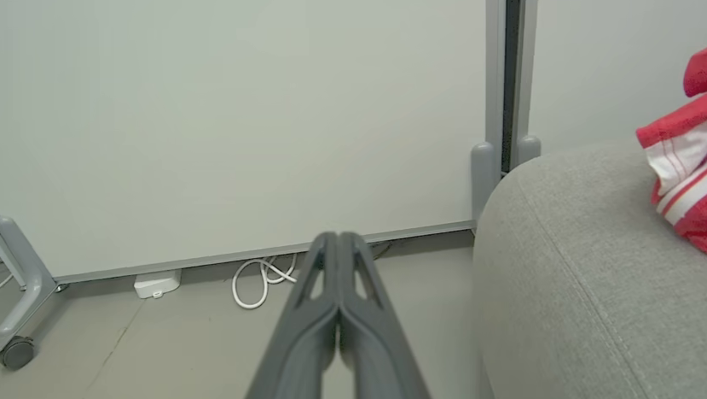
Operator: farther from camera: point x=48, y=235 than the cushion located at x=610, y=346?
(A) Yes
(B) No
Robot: A
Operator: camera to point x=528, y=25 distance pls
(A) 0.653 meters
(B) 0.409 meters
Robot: A
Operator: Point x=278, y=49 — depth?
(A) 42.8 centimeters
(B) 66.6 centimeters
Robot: B
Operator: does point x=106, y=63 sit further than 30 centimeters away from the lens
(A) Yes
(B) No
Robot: A
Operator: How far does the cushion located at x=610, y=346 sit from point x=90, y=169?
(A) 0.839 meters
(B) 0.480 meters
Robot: A
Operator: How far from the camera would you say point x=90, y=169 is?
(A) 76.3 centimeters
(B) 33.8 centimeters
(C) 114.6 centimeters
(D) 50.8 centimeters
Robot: A
